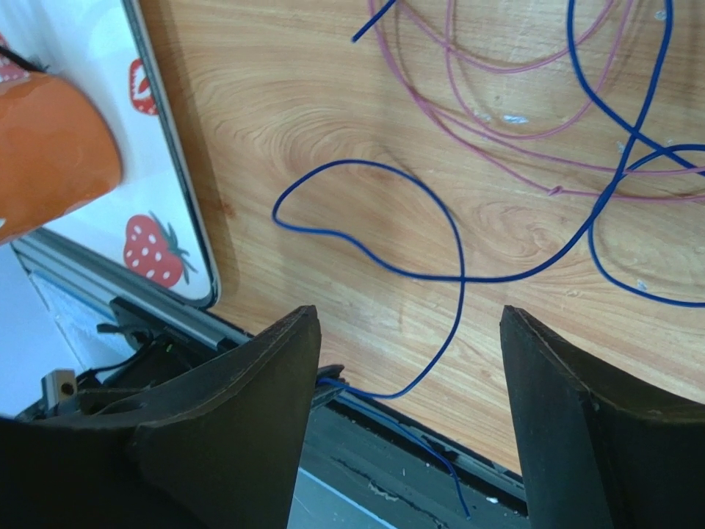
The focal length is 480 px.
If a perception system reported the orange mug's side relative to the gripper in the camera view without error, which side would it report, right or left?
left
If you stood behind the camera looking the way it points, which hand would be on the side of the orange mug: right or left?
left
